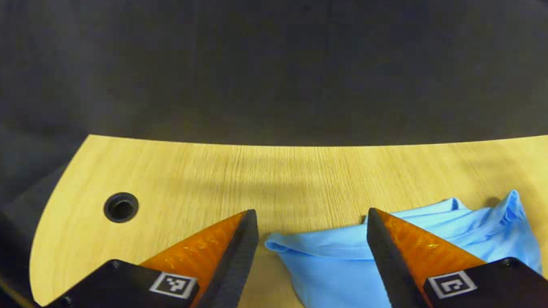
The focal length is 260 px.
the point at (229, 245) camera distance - 0.121 m.
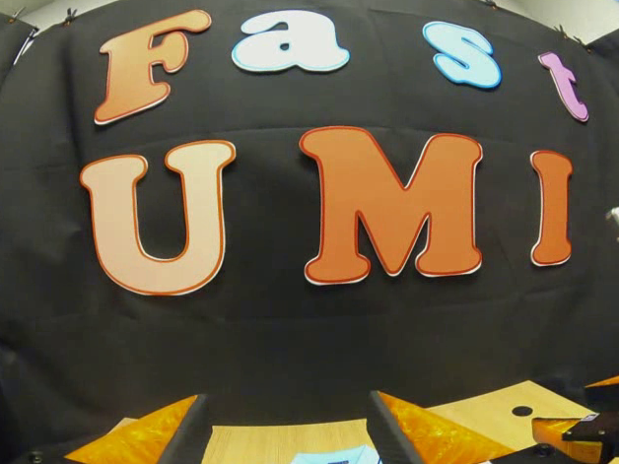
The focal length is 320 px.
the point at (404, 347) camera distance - 0.596 m.
